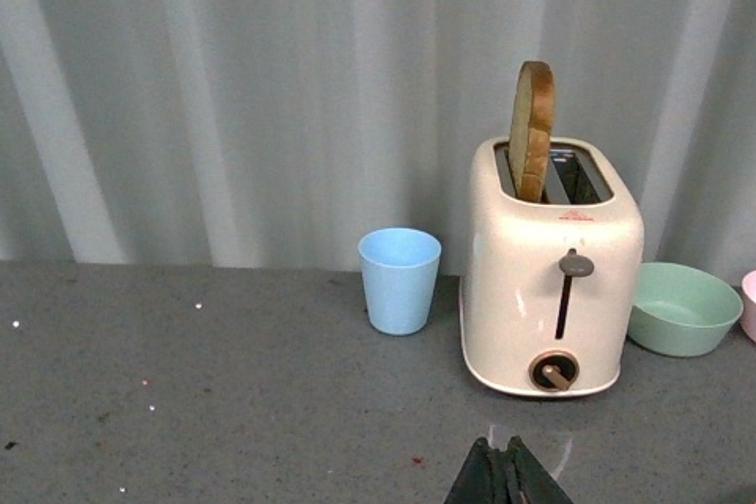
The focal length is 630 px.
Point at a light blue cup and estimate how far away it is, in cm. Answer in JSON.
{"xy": [396, 268], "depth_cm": 56.9}
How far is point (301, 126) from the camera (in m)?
0.645
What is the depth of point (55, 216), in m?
0.706
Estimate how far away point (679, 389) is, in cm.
56.5
